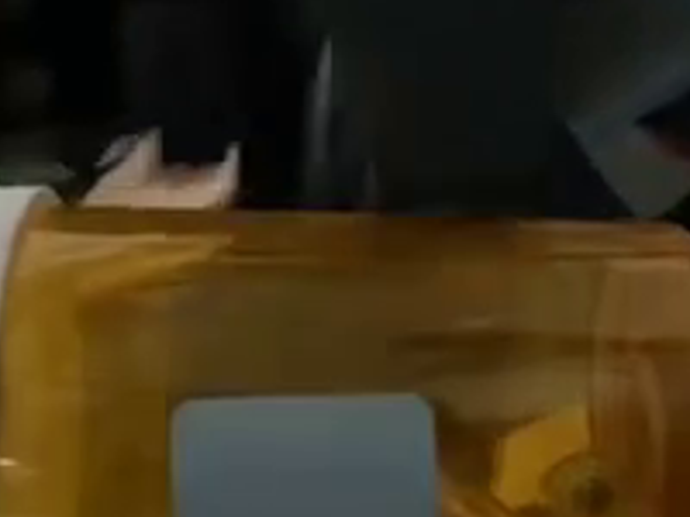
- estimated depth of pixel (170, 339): 0.090 meters
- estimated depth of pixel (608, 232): 0.103 meters
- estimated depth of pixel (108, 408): 0.088 meters
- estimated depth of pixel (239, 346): 0.091 meters
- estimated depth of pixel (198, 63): 0.191 meters
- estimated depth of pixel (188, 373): 0.090 meters
